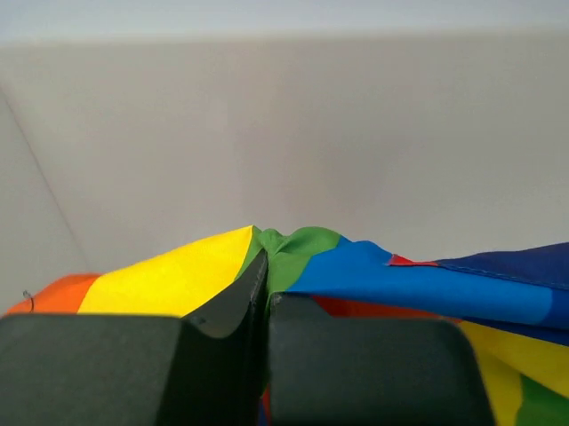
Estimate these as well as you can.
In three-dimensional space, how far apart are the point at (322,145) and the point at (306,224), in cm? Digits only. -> 14.8
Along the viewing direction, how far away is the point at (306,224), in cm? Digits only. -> 57.6
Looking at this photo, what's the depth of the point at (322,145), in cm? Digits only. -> 48.1
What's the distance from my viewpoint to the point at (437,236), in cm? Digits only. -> 60.0
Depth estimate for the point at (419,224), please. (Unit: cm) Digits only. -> 58.1
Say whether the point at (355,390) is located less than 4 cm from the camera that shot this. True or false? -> True.
